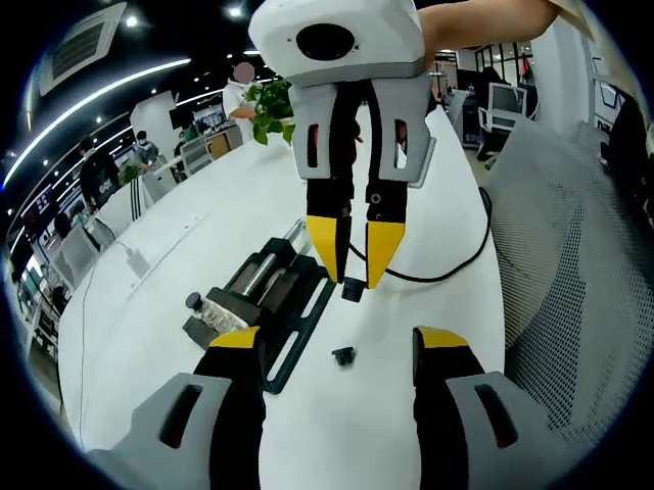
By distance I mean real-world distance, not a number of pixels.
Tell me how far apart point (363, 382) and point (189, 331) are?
6.70 inches

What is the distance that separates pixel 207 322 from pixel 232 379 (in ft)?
0.431

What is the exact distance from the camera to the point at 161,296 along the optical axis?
26.9cm

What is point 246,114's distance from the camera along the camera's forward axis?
129.2 centimetres

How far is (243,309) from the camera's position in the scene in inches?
6.94

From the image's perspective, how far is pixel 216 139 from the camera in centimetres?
406.1

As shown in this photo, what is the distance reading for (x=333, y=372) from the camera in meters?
0.159

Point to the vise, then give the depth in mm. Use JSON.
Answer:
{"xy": [268, 288], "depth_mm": 215}

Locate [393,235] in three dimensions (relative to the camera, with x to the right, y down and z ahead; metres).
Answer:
(0.034, -0.001, 0.119)

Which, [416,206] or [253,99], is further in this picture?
[253,99]

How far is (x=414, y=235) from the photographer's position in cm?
27.2

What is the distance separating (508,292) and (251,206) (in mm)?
475

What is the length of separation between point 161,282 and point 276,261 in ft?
0.877

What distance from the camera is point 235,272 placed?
28.5cm

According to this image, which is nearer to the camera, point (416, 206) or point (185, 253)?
point (416, 206)

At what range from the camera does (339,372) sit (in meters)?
0.159

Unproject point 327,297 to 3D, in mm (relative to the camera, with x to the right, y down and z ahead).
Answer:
(-7, 63, 220)

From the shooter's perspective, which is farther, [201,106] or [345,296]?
[201,106]
